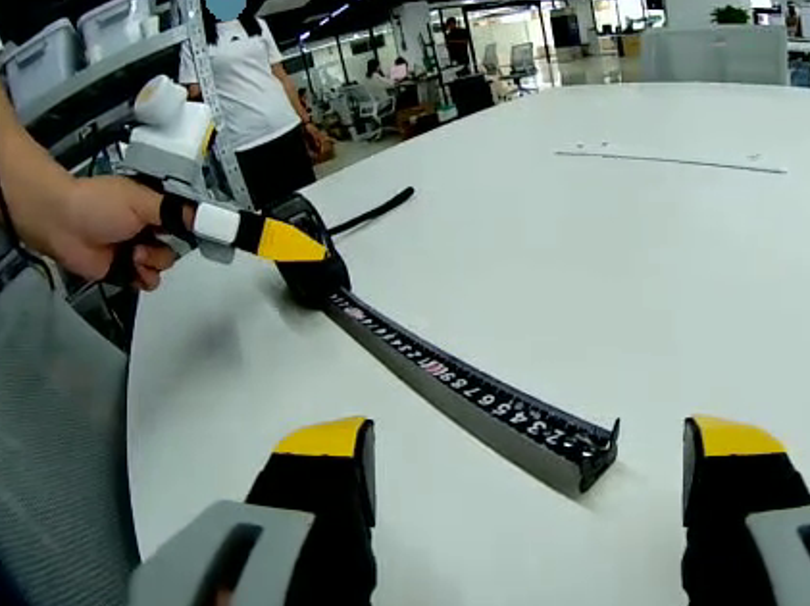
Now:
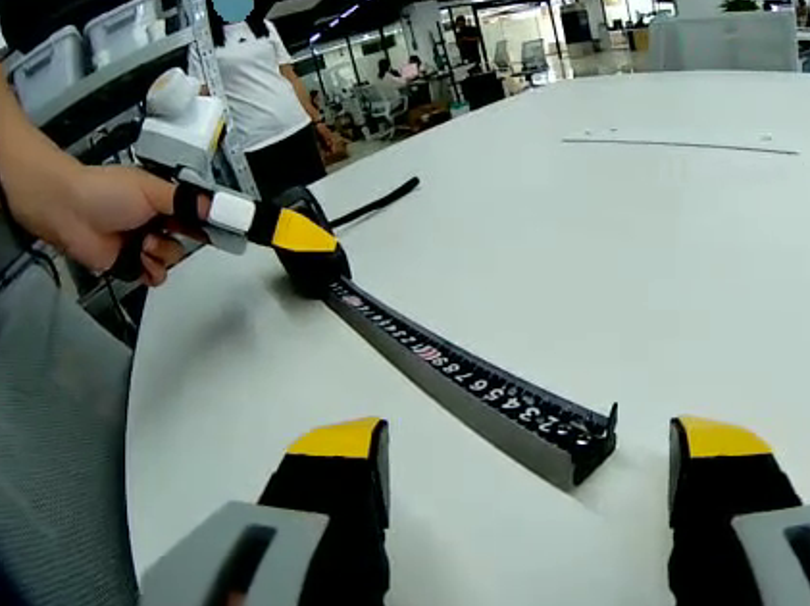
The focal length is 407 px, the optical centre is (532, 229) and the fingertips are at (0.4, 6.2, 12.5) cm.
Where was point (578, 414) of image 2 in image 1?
[582, 428]
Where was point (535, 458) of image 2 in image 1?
[544, 469]
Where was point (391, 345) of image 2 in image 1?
[397, 358]
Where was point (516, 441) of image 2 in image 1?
[525, 453]
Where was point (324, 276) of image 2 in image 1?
[323, 286]
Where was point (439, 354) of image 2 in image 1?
[446, 370]
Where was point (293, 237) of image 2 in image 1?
[279, 247]
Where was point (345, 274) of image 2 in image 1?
[344, 285]
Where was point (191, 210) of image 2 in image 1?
[177, 220]
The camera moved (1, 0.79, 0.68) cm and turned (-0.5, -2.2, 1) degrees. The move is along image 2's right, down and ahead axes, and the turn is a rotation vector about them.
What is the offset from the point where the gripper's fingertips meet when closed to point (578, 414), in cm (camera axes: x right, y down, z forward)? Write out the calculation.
Match in image 1: (582, 428)
Lens distortion: too large to triangulate
Estimated depth ≈ 13.6 cm
Right of the camera ≈ 1.7 cm
Down from the camera ≈ 6.7 cm
From the fingertips = (right, down, depth) - fingertips = (1.7, 6.7, 13.6) - (0.4, 6.2, 12.5) = (1.3, 0.5, 1.1) cm
Between the fingers? maybe
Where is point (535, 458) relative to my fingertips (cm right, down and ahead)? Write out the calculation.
Match in image 1: (544, 469)
Lens distortion: large, but it has little effect on this depth
Corrected for the turn = (544, 469) rotated by (0.5, 2.2, -1) degrees = (564, 464)
Disparity in x = 564 - 535 = 29 px
Pixels from centre = 564 - 532 = 32 px
Depth = (focal length × move right - pixels from centre × move ahead) / disparity = (407 × 1 - 32 × 0.68) / 29 = (407 - 21.76) / 29 = 385.24 / 29 = 13.3 cm
Right of the camera ≈ 0.1 cm
Down from the camera ≈ 8.4 cm
From the fingertips = (right, down, depth) - fingertips = (0.1, 8.4, 13.3) - (0.4, 6.2, 12.5) = (-0.3, 2.2, 0.8) cm
Between the fingers? no
